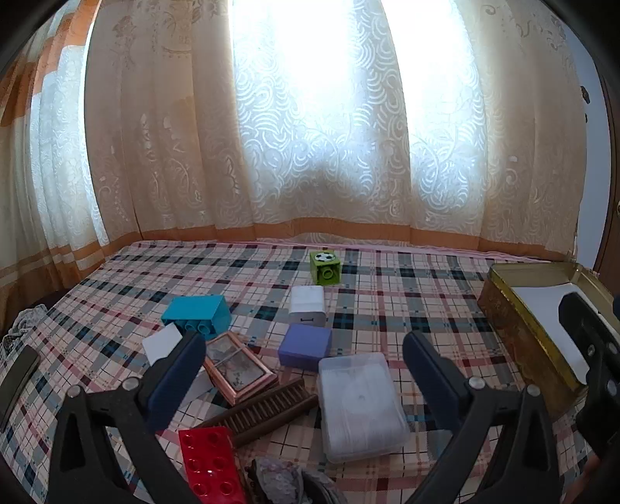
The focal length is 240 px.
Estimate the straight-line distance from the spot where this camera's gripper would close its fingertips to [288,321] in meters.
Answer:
0.116

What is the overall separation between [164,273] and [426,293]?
1.286ft

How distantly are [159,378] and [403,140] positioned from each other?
1.220 feet

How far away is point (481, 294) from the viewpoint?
22.9 centimetres

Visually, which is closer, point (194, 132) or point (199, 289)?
point (199, 289)

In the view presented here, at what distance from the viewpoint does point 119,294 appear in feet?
0.954

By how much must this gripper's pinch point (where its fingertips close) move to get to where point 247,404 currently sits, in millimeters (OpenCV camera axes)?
(-38, 61, 11)

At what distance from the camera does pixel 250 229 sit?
0.420 m

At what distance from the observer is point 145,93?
29.6 centimetres

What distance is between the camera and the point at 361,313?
0.815 ft

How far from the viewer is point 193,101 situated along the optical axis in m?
0.306

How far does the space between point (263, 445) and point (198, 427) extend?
0.046 m

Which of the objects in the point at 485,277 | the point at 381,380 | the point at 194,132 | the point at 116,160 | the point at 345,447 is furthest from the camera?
the point at 116,160

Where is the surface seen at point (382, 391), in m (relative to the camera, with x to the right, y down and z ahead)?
(0.053, 0.084, 0.137)

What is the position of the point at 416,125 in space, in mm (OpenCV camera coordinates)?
(170, -211, 282)

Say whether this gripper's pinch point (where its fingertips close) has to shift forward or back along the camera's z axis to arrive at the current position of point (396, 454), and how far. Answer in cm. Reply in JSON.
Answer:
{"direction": "back", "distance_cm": 1.9}

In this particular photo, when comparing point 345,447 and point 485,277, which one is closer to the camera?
point 345,447

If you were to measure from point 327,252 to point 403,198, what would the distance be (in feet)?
0.534

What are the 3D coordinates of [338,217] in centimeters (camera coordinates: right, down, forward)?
(6.0, -8.3, 40.2)

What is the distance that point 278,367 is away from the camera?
190 mm

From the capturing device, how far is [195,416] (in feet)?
0.470

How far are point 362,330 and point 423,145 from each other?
28.6cm

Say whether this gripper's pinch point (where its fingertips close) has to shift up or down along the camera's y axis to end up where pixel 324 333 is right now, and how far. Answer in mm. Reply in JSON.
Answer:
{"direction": "down", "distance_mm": 24}

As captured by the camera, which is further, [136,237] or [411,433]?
[136,237]

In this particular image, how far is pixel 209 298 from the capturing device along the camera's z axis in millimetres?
226

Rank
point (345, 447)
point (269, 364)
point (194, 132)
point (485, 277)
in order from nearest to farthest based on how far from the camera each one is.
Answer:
point (345, 447) → point (269, 364) → point (485, 277) → point (194, 132)
